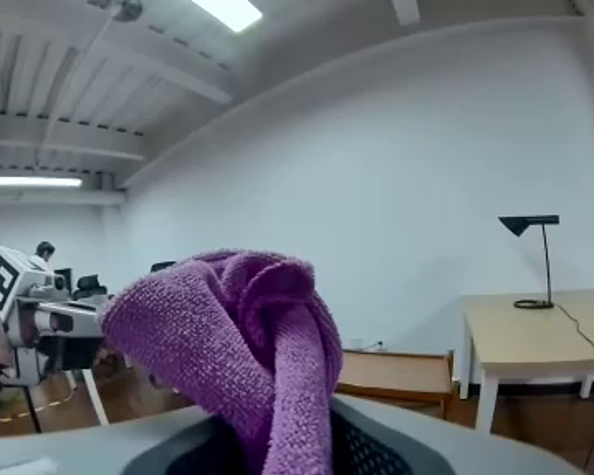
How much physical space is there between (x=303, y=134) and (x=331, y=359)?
214.5cm

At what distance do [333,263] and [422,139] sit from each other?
3.532 ft

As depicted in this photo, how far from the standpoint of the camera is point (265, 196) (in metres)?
2.224

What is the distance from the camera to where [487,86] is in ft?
4.267

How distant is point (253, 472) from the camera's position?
6.7 centimetres

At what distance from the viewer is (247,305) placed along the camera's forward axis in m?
0.093

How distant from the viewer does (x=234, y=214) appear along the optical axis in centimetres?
241.8

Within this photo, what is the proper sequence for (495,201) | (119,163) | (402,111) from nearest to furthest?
(495,201), (402,111), (119,163)

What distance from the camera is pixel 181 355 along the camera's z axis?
0.078 meters

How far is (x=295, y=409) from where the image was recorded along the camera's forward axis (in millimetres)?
70

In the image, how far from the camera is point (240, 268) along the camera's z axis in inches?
3.91

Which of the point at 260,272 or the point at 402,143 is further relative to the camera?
the point at 402,143

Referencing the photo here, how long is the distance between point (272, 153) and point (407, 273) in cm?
151.6

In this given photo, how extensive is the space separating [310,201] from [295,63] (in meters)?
1.217

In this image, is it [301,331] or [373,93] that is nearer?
[301,331]

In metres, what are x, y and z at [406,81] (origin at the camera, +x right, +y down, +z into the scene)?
(0.764, -1.134, 1.593)

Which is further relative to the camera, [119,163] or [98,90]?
[119,163]

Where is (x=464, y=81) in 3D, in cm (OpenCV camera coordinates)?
(109.8, -108.2, 138.1)

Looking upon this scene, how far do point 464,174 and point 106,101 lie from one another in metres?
3.597

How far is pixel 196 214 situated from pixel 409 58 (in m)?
2.513

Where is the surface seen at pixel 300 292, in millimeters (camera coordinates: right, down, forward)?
(1, 21, 96)

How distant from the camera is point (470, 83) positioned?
1356 mm

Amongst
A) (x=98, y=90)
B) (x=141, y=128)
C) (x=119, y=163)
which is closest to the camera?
(x=98, y=90)
